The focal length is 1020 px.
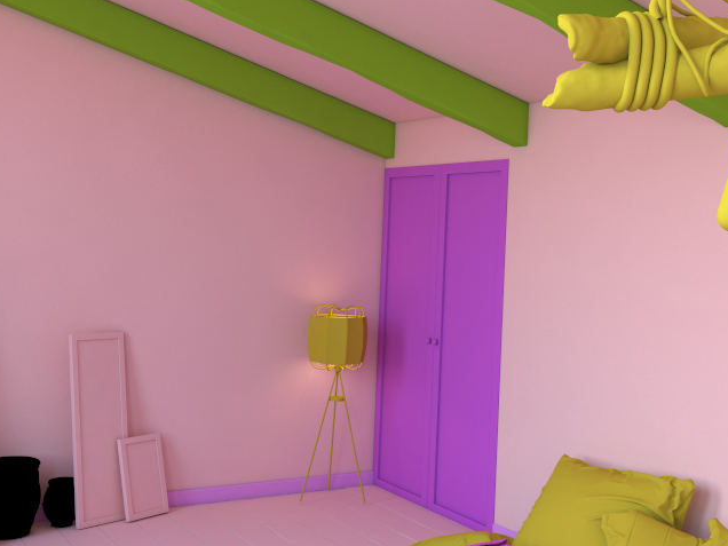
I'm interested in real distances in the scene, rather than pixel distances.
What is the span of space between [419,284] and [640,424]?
8.31 ft

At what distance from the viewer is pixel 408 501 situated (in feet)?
25.6

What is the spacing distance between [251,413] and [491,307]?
2092 mm

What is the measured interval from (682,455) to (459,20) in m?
2.65

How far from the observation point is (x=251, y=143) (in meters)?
7.69

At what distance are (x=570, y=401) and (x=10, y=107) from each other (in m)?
4.12

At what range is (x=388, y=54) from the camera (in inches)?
239

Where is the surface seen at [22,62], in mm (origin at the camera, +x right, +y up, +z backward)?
(-2258, 1399, -6897)

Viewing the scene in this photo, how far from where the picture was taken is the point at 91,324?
7.20 metres

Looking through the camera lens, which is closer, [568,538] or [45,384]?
[568,538]

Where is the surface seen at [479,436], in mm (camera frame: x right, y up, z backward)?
(803, -1141, -7067)

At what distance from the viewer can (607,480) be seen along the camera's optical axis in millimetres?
5386

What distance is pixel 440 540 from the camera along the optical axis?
590 cm

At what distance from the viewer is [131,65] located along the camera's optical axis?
7.24m

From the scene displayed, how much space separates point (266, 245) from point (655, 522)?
3834 millimetres

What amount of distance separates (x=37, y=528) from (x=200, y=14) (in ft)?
11.6

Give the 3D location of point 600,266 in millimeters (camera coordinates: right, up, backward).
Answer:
(1410, 40, -5973)

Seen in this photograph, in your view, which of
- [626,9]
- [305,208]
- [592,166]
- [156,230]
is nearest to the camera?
[626,9]

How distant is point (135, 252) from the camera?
7320 millimetres

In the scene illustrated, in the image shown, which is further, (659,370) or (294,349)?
(294,349)

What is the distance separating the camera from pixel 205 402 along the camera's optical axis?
300 inches

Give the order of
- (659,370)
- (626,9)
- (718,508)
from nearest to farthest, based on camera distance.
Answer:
(626,9), (718,508), (659,370)

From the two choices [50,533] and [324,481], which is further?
[324,481]
